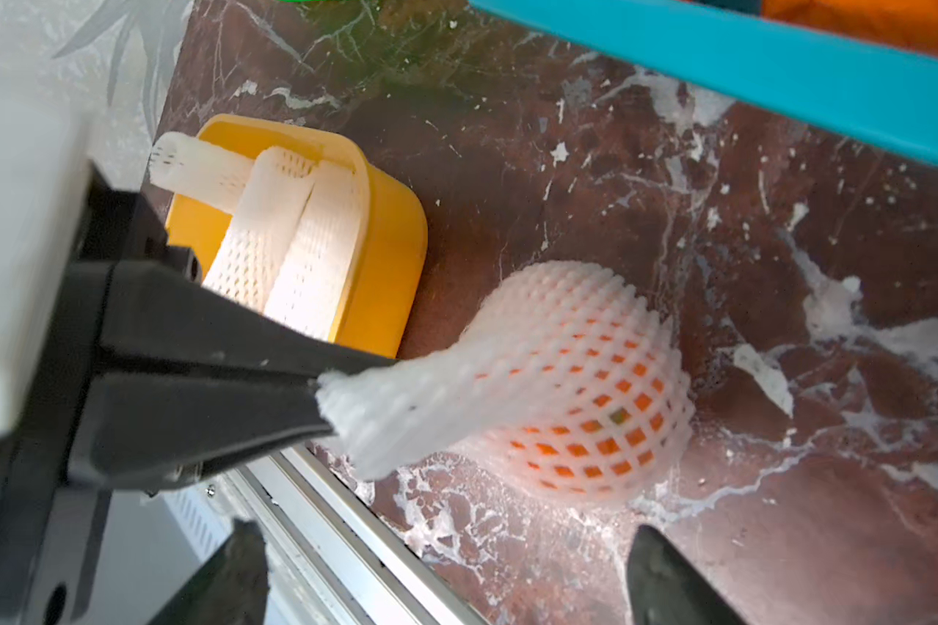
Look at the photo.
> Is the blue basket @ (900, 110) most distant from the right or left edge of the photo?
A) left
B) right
A
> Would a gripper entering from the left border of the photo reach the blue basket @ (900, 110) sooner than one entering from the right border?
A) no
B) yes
A
